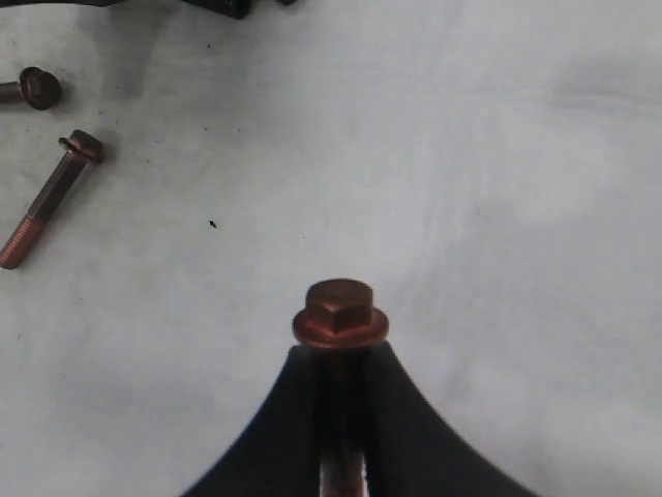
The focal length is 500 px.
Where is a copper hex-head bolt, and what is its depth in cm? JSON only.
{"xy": [338, 318], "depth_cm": 9.5}
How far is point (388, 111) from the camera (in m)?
0.224
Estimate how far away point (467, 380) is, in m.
0.204
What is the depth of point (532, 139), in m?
0.212
